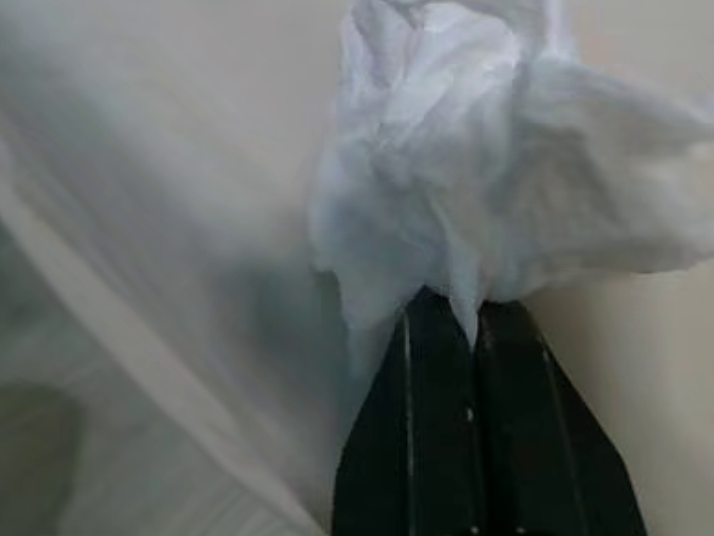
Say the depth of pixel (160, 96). 137 millimeters
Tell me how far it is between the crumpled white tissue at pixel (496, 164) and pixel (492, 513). 39 millimeters
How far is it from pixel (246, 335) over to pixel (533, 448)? 68 millimeters
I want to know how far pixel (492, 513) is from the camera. 70 millimeters
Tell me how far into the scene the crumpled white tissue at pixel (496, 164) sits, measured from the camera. 88 millimeters
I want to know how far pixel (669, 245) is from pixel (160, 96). 94 millimeters
